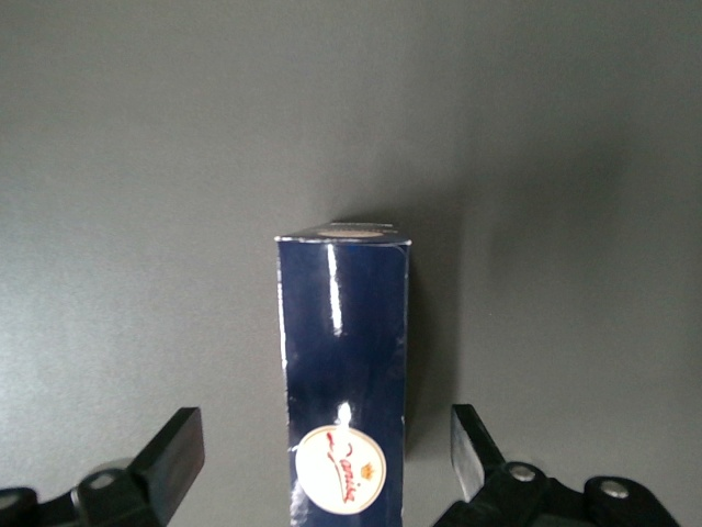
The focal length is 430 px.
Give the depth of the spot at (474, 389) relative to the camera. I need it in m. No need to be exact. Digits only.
0.26
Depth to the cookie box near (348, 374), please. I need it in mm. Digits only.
129
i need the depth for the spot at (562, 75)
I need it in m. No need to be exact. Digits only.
0.23
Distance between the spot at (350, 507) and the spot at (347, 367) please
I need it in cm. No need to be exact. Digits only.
5
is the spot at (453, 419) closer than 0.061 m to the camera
No
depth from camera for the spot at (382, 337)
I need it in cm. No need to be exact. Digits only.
13
